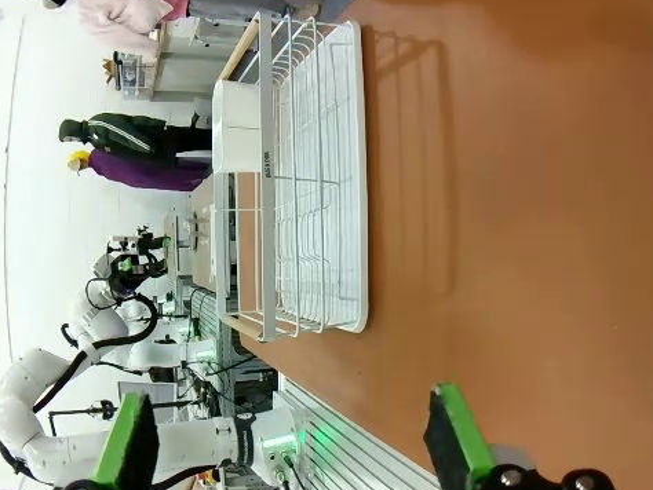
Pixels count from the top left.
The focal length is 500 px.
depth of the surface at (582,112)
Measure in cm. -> 33.7 cm
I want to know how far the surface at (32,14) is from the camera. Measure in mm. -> 3887 mm
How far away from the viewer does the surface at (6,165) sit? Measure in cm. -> 375.9 cm
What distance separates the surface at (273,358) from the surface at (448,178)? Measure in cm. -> 64.1 cm
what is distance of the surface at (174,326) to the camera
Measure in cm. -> 294.5 cm
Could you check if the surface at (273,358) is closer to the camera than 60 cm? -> No
